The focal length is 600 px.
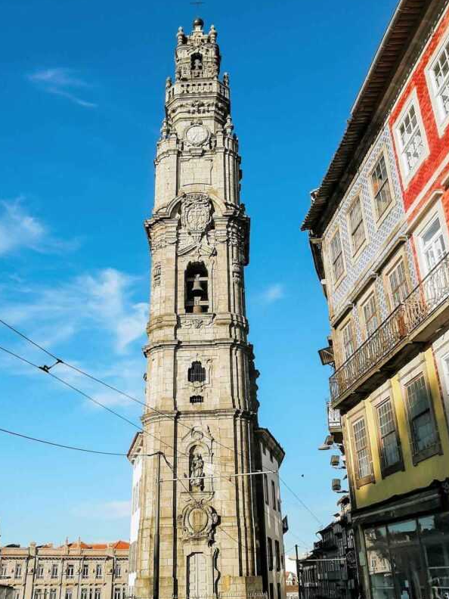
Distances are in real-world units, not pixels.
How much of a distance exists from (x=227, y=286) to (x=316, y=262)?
16.8 meters

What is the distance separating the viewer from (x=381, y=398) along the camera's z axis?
1548 centimetres

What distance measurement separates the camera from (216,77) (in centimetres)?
4957

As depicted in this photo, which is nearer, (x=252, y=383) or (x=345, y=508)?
(x=252, y=383)

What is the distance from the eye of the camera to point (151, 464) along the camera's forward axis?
3535cm

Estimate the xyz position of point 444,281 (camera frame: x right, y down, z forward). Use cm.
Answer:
(438, -36, 1211)

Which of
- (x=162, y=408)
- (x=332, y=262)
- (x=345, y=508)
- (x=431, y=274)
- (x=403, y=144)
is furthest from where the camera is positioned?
(x=345, y=508)

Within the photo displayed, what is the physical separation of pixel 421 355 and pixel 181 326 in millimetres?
26739

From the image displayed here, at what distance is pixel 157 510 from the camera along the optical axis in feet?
94.4

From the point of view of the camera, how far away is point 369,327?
16646 millimetres

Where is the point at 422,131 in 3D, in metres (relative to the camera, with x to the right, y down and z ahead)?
(4.55, -3.87, 13.77)

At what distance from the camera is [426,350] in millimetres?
13235

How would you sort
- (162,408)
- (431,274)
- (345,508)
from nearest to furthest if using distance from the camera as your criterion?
(431,274) → (162,408) → (345,508)

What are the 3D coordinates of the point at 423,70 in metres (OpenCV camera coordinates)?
(4.57, -5.26, 13.69)

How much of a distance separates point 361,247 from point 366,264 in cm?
65

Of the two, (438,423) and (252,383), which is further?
(252,383)

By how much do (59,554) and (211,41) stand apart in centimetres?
6319

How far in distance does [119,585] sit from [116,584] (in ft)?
1.36

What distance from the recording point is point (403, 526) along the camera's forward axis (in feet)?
45.7

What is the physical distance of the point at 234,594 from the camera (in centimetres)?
3304

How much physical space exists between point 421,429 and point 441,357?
191cm

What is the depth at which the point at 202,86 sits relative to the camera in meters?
48.6

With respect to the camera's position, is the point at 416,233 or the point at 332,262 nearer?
the point at 416,233
